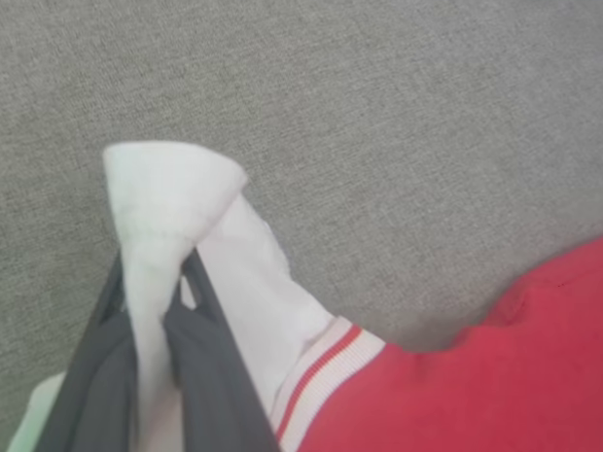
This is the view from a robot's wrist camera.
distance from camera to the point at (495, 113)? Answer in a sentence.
The distance between the lens and the point at (495, 113) is 257mm.

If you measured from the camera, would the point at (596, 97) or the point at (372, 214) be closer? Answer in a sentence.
Of the point at (596, 97) and the point at (372, 214), the one in front from the camera's view is the point at (372, 214).

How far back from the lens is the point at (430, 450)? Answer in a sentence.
Along the camera's viewing axis, the point at (430, 450) is 185mm out.

